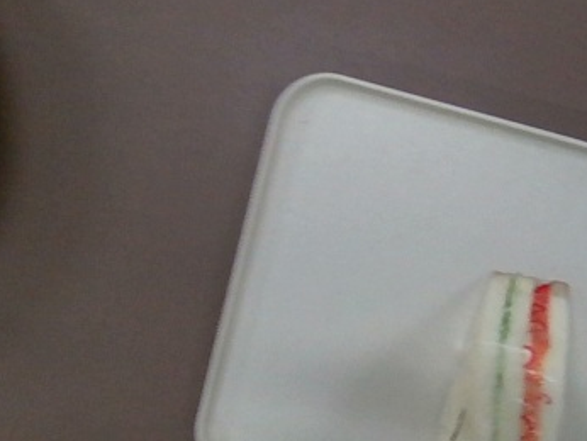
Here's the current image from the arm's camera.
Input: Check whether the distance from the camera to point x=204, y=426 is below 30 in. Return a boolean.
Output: true
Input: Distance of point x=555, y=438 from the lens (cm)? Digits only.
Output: 38.6
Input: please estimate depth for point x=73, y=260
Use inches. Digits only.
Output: 17.8
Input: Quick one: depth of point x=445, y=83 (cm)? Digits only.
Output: 40.4
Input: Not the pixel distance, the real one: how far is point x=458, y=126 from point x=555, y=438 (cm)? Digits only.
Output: 20.5
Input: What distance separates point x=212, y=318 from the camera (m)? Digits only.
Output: 0.434
